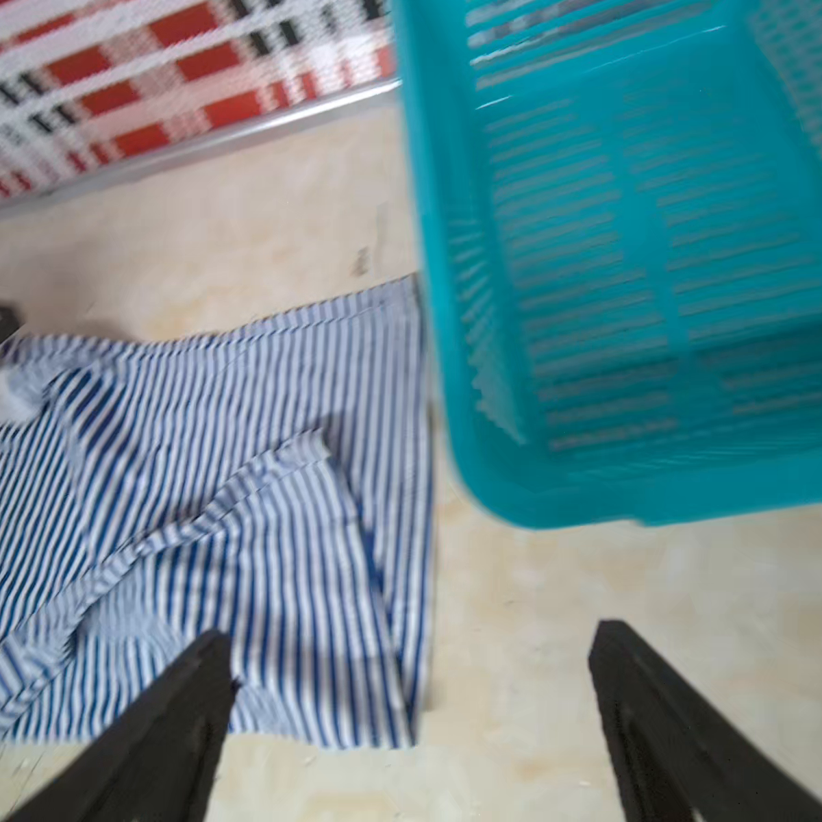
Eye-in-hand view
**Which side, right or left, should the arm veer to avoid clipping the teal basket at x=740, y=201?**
Left.

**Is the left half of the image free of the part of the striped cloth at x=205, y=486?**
No.

